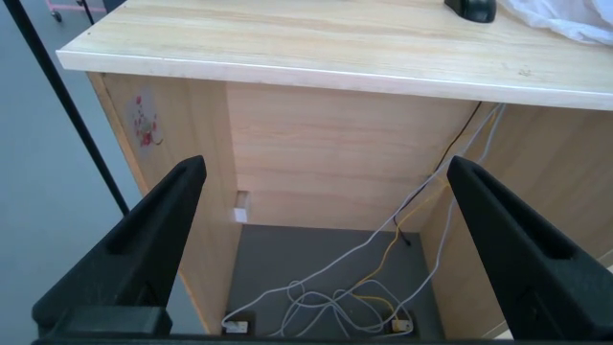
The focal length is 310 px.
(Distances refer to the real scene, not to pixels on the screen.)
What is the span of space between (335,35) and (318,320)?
962 mm

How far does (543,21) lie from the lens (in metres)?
0.432

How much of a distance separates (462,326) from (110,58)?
111.6cm

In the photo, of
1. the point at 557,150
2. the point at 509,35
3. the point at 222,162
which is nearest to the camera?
the point at 509,35

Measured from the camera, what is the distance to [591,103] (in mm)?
314

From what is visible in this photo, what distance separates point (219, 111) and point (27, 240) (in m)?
1.018

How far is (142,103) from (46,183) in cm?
136.5

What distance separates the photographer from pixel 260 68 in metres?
0.294

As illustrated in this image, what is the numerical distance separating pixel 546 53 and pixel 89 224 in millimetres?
1506

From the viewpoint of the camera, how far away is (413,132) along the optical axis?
3.168ft

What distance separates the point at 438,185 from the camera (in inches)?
43.84

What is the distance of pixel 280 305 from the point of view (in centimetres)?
109.6

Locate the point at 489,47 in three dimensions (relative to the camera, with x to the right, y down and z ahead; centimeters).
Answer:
(21.5, -15.2, 37.7)

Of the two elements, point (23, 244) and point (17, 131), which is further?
point (17, 131)

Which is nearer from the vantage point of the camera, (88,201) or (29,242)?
(29,242)

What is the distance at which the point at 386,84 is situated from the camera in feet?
0.990

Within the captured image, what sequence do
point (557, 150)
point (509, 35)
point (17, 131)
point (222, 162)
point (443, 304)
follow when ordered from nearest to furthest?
1. point (509, 35)
2. point (557, 150)
3. point (222, 162)
4. point (443, 304)
5. point (17, 131)

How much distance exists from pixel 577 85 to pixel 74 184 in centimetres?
170.8

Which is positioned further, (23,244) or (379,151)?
(23,244)

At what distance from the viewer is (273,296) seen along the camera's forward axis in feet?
3.651

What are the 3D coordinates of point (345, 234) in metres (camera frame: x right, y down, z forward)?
(0.154, 0.231, 1.290)

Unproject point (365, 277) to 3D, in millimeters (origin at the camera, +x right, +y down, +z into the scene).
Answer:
(215, 371, 1181)

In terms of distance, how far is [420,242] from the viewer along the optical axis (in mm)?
1284
